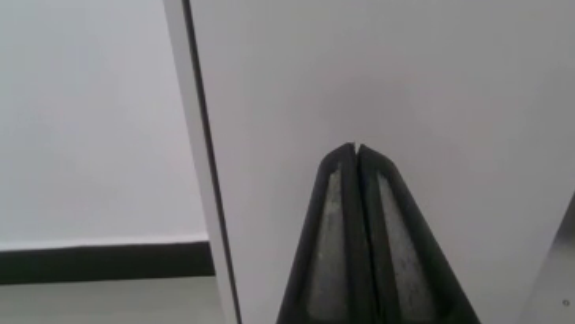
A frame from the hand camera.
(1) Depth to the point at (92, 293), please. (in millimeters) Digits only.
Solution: 725
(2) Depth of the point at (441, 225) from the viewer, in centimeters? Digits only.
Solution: 34.0
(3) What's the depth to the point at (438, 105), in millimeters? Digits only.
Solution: 282
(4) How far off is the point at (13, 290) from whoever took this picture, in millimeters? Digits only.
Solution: 735
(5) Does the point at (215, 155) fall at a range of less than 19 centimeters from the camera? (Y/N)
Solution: N
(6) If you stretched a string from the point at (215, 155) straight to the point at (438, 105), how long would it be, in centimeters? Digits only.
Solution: 12.5
